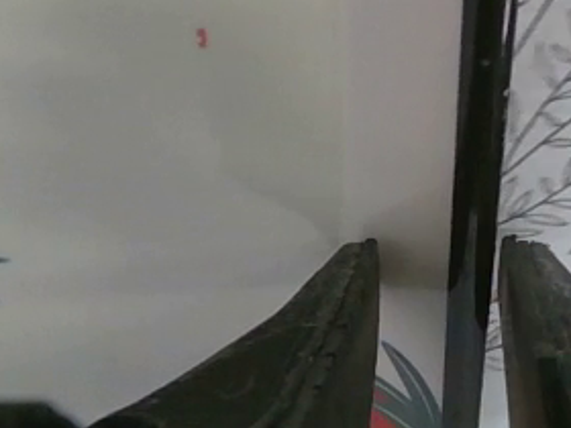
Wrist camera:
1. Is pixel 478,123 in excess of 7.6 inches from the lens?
No.
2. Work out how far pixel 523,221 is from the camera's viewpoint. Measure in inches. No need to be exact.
Around 6 inches.
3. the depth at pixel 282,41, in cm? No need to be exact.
13 centimeters from the camera.
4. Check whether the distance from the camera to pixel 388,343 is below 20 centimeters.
Yes.
